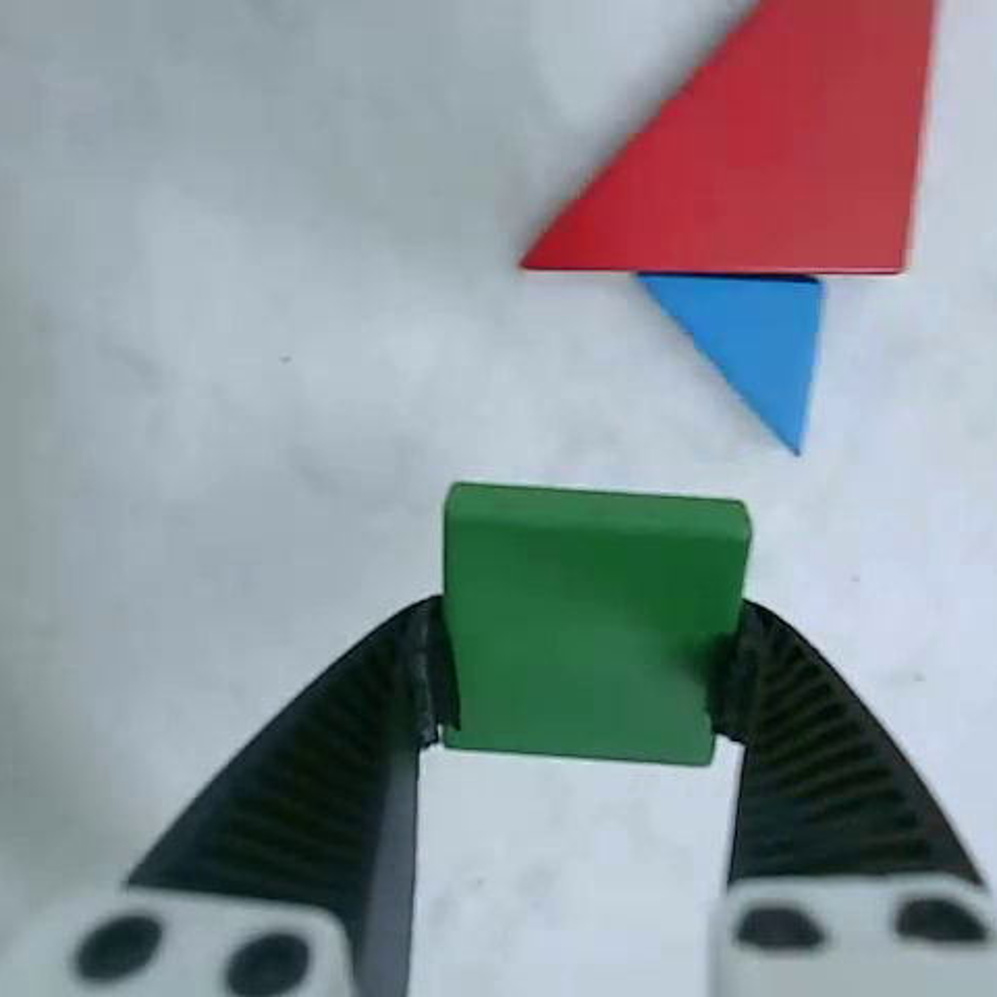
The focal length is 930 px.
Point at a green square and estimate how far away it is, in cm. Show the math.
Location: (595, 622)
Endpoints: (443, 615), (733, 634)
Size in pixels = sqrt((733 - 443)^2 + (634 - 615)^2) = 291 px
Real size ≈ 3.9 cm
Depth = focal length * real size / size in pixels = 930 * 3.9 / 291 = 12.5 cm
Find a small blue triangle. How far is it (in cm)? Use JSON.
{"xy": [752, 345], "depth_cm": 17.2}
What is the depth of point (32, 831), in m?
0.271
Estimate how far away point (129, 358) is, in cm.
18.6
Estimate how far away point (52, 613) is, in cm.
22.6
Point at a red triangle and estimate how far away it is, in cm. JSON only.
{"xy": [782, 146], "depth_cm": 15.9}
